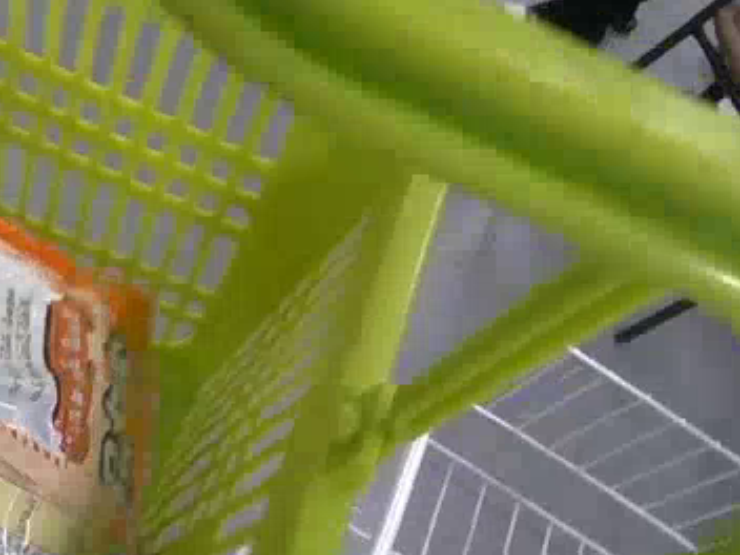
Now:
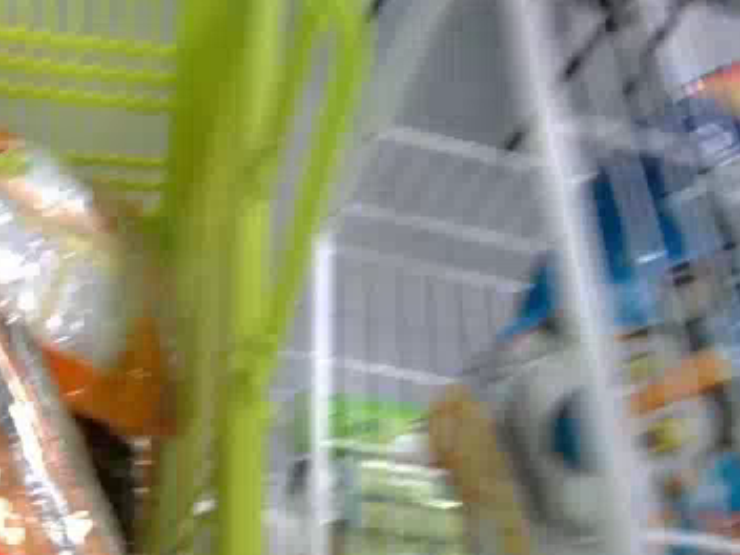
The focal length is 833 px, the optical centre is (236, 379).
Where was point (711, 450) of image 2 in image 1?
out of view
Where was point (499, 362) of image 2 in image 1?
out of view
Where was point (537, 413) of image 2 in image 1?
out of view
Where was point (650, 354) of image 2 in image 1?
out of view
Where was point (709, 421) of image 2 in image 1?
out of view
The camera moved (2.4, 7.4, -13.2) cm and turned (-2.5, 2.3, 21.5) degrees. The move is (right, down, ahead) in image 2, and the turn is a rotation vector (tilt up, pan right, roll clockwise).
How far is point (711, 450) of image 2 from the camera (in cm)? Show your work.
Match in image 1: out of view, so can't triangulate
Depth by eye ~ 38.2 cm
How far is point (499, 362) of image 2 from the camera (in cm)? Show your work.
Match in image 1: out of view, so can't triangulate
Depth by eye ~ 49.8 cm
